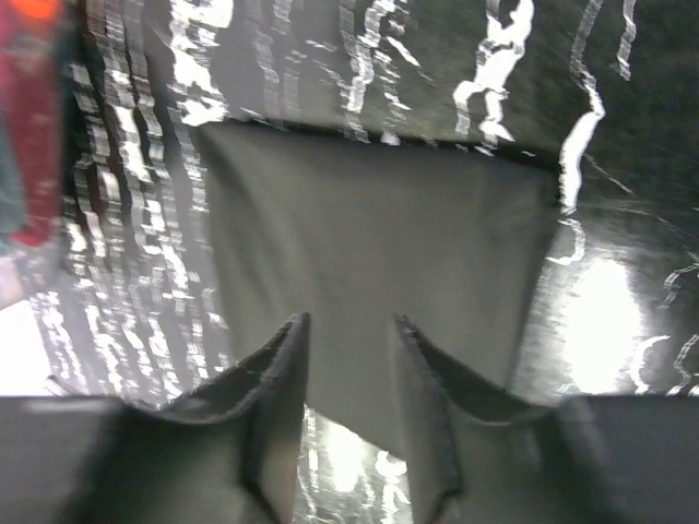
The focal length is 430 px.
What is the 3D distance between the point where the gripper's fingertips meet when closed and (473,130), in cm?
11.9

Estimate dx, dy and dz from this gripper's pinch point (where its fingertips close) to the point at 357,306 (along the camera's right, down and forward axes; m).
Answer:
(0.004, 0.007, 0.137)

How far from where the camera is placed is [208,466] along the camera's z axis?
0.167 feet

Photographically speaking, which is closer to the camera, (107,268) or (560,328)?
(560,328)

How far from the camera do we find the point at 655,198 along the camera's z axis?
175 millimetres

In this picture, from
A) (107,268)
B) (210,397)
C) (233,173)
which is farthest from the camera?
(107,268)

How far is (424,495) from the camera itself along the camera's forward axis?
72 mm

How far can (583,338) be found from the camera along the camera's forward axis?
0.688 feet

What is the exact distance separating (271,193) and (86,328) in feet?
1.421

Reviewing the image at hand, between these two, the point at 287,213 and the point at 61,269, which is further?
the point at 61,269

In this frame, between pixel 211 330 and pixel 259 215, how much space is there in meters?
0.145

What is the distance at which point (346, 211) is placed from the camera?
26.5 cm

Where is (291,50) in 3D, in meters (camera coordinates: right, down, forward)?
(-0.037, -0.127, 0.251)

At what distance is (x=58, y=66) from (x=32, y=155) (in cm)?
9.0

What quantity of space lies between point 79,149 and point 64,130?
0.067 ft

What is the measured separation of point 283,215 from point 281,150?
0.045m

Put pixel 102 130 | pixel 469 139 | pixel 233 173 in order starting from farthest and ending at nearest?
1. pixel 102 130
2. pixel 233 173
3. pixel 469 139

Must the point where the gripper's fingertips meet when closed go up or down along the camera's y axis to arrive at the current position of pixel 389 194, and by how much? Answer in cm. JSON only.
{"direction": "up", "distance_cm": 6.0}

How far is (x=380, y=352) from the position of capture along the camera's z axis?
0.942ft

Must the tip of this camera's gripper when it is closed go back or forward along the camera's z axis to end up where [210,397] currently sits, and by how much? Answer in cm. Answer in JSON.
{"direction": "back", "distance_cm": 7.2}

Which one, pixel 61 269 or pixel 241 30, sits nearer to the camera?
pixel 241 30

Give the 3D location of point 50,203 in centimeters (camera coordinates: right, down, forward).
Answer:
(-33.3, -6.9, 46.5)

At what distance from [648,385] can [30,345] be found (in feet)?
2.952

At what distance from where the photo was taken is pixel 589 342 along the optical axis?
209 millimetres

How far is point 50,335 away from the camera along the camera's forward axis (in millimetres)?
672

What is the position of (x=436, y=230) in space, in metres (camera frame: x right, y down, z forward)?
(0.045, -0.020, 0.236)

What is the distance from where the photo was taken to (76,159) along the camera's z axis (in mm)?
439
